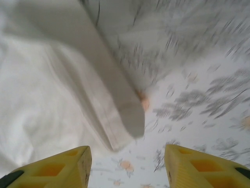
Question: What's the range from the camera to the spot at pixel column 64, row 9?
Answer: That's 11.8 cm.

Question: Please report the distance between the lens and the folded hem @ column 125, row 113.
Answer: 14.6 cm or so.

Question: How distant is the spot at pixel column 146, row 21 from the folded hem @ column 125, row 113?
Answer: It's about 8.2 cm.

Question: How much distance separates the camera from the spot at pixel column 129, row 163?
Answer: Roughly 18.6 cm from the viewpoint.

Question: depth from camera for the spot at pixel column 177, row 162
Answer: Roughly 7.2 cm from the viewpoint.

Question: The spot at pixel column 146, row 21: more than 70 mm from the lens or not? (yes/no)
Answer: yes

